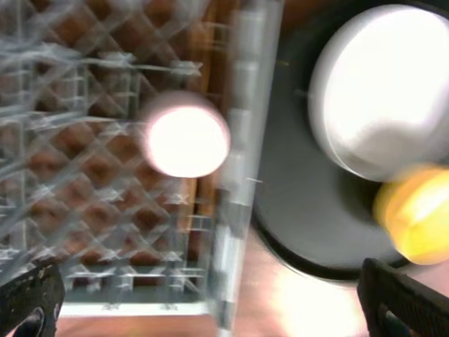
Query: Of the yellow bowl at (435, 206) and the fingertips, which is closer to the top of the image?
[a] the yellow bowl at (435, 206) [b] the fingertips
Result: a
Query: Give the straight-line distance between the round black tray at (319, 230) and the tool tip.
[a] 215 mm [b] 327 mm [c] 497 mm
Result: b
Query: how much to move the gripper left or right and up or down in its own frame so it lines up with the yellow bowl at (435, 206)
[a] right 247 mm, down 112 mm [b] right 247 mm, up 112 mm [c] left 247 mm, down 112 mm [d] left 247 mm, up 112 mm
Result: a
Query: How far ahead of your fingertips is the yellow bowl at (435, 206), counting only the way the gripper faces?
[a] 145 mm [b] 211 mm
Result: b
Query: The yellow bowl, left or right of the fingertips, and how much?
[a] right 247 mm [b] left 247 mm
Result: a
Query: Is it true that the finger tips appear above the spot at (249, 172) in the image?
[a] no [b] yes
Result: a
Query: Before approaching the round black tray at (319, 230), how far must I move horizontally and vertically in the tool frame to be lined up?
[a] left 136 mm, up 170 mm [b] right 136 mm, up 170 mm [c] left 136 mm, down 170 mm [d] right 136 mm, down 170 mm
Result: d
